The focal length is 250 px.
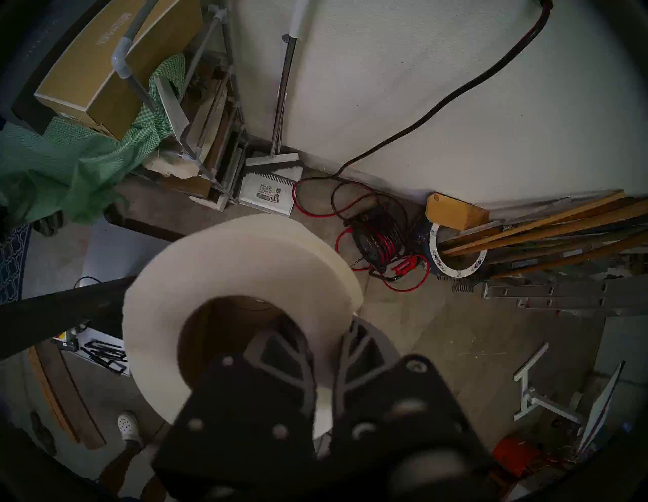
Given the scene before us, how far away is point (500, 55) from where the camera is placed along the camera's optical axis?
0.37 m

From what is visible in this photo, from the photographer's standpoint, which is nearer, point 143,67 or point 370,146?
point 143,67

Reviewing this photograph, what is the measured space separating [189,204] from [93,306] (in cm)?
63.7

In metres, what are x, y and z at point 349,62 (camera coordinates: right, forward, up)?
(0.066, 0.518, 0.417)

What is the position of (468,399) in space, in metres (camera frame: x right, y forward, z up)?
(1.036, 1.520, -1.078)

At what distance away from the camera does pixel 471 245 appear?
1124mm

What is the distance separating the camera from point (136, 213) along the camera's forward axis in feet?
3.72

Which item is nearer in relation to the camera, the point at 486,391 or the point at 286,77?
the point at 286,77

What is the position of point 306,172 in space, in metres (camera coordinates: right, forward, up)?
(-0.074, 1.310, 0.394)

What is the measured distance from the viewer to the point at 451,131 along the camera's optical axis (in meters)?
0.67

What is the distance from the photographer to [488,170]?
81.4cm

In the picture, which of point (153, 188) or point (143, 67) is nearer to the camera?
point (143, 67)

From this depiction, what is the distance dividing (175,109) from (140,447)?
5.521 ft

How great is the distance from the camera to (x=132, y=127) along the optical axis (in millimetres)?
366

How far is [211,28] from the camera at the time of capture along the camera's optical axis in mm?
380

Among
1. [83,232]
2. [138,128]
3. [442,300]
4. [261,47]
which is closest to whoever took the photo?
[138,128]

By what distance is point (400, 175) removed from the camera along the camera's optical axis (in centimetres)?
108.8

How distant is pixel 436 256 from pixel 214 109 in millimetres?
1053

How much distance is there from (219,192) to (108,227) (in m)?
0.56

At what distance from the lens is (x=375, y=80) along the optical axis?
56.0cm

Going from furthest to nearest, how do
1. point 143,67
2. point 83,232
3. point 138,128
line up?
1. point 83,232
2. point 138,128
3. point 143,67

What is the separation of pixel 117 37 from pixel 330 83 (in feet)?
1.61

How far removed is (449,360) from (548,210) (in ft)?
3.58
